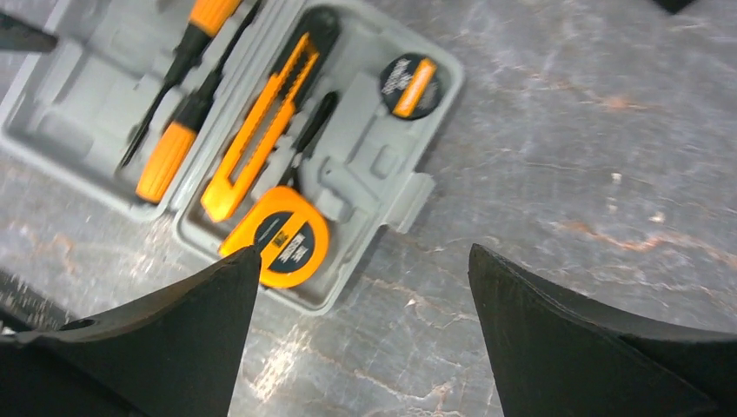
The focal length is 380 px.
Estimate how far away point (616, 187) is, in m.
0.29
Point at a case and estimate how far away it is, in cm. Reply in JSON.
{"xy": [85, 87], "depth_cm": 25.1}
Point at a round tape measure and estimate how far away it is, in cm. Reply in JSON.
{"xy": [282, 226], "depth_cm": 24.0}
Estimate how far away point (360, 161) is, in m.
0.27
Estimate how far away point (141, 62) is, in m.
0.26
